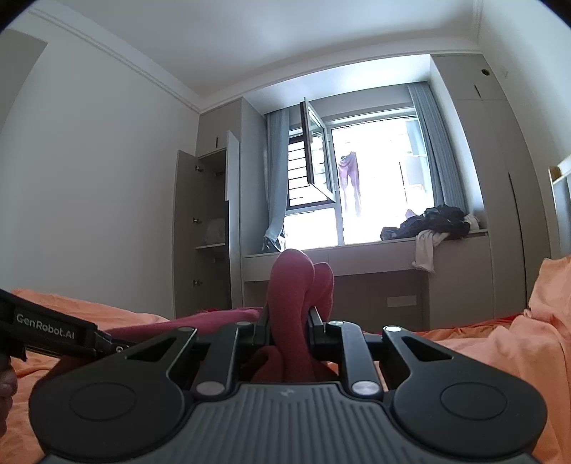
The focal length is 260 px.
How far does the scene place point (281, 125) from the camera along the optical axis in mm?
2531

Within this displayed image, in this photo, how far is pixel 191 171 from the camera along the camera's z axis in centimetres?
229.3

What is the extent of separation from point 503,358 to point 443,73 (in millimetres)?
2214

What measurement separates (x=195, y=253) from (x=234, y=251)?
549mm

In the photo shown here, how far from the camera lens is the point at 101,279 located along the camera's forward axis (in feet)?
4.648

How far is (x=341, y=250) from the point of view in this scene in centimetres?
175.9

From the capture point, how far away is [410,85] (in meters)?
2.047

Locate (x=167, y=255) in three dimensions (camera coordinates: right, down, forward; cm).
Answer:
(-97.8, 8.7, 197.9)

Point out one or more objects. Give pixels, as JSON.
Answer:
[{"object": "bright window", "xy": [375, 178]}, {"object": "window bench", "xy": [375, 255]}]

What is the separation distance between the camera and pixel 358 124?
2.491 metres

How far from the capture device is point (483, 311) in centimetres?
131.6

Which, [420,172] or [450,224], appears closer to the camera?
[450,224]

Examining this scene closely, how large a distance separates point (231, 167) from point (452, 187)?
5.906 feet

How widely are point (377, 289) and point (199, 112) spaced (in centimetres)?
242.6

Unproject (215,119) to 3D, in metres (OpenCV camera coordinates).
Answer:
(-0.734, -1.232, 2.343)

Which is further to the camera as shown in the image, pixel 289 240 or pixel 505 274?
pixel 289 240

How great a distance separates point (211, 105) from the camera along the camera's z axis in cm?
237.0

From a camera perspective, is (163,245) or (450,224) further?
(163,245)
